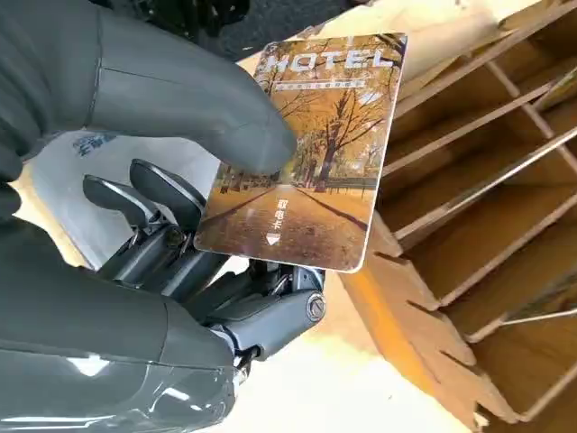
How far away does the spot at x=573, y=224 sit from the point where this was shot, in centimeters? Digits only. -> 20.1
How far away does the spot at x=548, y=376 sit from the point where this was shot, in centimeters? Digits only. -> 16.2
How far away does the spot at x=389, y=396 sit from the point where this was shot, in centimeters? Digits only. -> 34.2
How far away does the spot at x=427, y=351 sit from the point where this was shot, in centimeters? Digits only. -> 21.4
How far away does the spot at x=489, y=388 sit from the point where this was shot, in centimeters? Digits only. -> 16.8
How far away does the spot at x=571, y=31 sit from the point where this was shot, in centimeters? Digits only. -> 25.7
